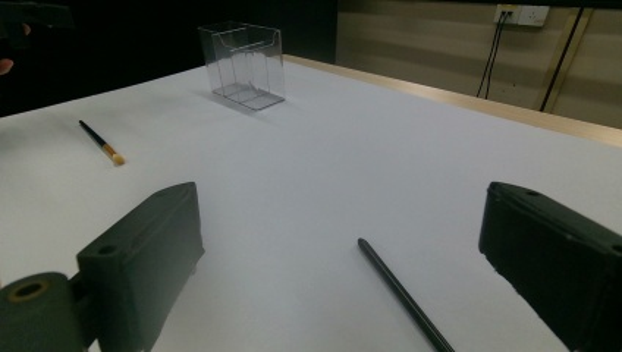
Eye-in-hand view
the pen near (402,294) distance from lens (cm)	20
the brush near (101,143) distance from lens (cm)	39
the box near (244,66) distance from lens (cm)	43
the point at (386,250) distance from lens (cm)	24
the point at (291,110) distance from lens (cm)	45
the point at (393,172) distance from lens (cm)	32
